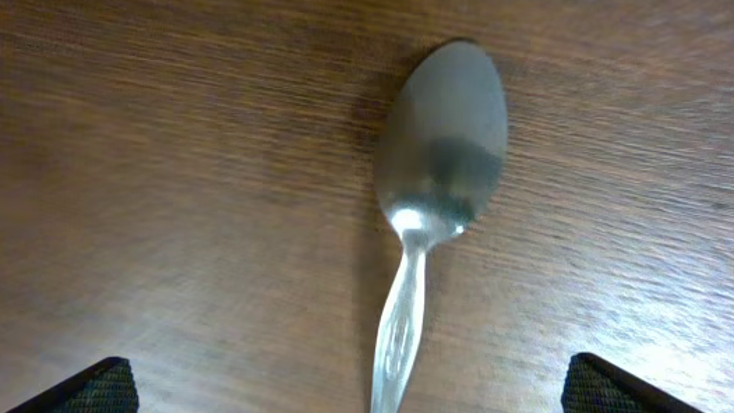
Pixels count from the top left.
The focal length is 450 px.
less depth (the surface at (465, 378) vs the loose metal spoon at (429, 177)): the loose metal spoon at (429, 177)
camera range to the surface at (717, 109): 11 centimeters
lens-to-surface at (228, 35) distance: 10 centimeters
